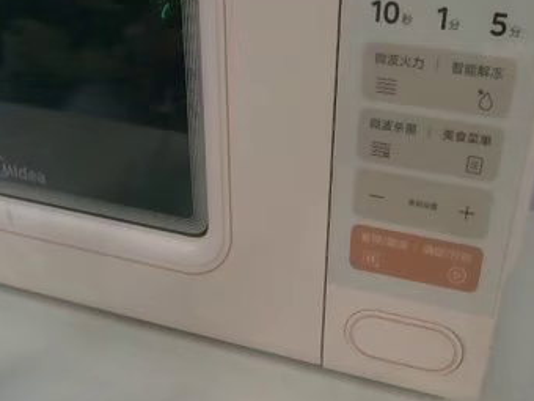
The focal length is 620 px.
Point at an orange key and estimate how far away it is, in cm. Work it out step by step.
Pixel: (416, 257)
Edge pixels: (350, 244), (479, 271)
Apparent span = √((479 − 350)² + (271 − 244)²) = 132 px
Real span ≈ 5.9 cm
Distance from the camera = focal length × real span ÷ apparent span = 620 × 5.9 ÷ 132 = 27.7 cm
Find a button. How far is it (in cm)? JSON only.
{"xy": [404, 343], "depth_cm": 29.9}
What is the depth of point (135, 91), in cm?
28.8
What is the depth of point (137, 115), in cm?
29.4
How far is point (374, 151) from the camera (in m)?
0.259
